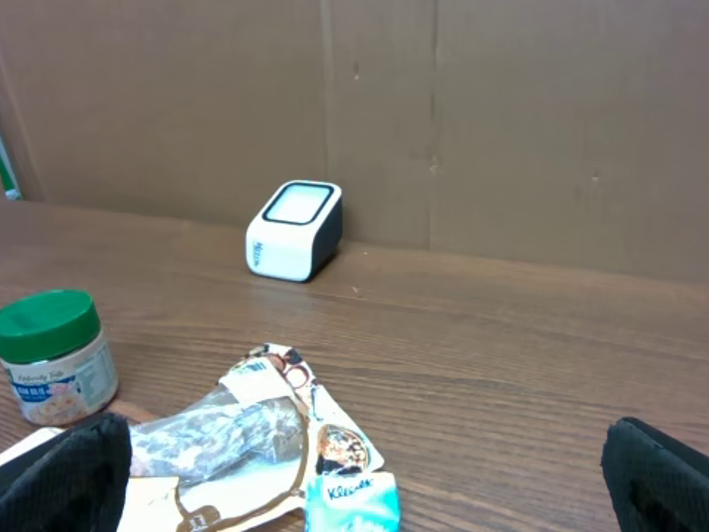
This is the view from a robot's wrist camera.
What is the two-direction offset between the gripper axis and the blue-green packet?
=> Needs 0.016 meters to the left and 0.156 meters down to point at the blue-green packet.
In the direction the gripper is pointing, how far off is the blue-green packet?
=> Approximately 0.113 meters.
